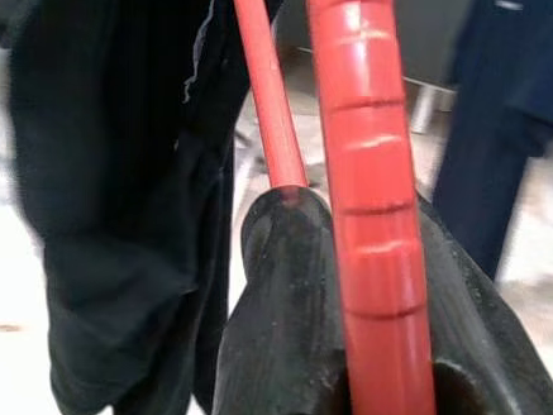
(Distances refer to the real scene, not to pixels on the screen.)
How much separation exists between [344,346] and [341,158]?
0.072ft

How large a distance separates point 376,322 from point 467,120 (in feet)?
3.090

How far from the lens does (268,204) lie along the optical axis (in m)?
0.090

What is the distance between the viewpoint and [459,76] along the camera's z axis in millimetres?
943

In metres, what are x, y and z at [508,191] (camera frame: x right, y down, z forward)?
(0.410, -0.028, 0.893)

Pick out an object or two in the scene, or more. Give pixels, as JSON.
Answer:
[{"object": "red bar", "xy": [367, 224]}]

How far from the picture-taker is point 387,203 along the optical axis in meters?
0.057

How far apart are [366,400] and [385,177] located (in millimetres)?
26

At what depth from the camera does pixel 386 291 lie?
0.179ft

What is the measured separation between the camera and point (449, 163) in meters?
0.983

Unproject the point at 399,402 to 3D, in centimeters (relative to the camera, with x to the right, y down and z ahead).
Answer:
(1.4, 2.2, 5.7)

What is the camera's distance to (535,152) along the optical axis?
2.619 ft

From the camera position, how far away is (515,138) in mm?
810

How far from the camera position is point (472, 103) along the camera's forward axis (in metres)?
0.899
